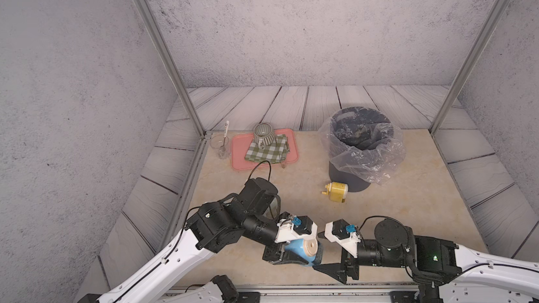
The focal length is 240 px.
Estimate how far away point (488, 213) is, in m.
0.910
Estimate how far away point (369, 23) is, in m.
0.878
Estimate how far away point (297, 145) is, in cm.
118.7
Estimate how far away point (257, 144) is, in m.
1.114
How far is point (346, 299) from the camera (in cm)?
75.9
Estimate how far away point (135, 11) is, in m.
0.806
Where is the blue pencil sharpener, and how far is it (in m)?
(307, 248), 0.556 m
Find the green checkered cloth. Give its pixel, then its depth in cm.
(277, 151), 113.2 cm
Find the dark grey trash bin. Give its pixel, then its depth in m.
(360, 137), 0.974 m
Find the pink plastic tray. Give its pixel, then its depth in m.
(241, 142), 1.188 m
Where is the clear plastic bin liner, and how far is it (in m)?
(362, 139), 0.991 m
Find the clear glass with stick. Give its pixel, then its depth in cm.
(221, 142), 112.6 cm
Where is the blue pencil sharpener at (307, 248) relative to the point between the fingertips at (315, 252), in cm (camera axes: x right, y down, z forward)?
-2.0, -2.4, -3.9
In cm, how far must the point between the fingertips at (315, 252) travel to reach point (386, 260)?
16.6
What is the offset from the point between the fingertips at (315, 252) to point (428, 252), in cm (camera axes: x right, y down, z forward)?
22.2, -4.2, -10.4
